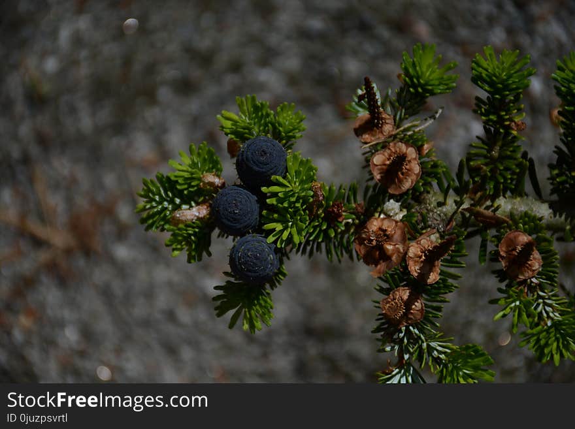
A grasp on the brown pine cone seen at (381, 244) requires a jaw opening of about 1 inch.
From the image, the width of the dark blue cone seen at (261, 162) is estimated at 1 inch.
The length of the evergreen sprig seen at (499, 125) is about 3 inches.
